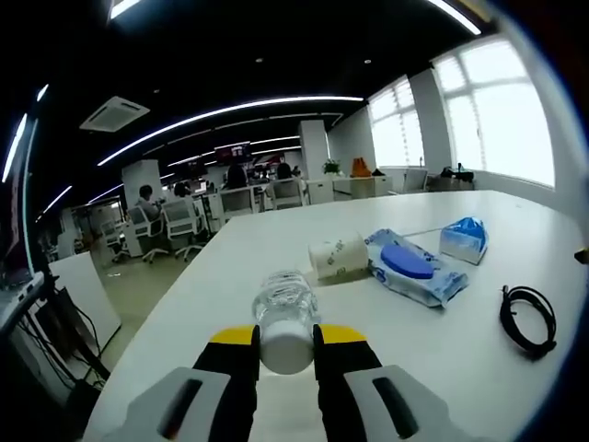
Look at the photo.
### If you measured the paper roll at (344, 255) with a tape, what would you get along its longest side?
0.090 m.

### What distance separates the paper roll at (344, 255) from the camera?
0.295 m.

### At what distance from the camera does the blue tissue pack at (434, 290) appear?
0.198 m.

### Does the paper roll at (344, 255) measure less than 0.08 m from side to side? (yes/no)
Yes.

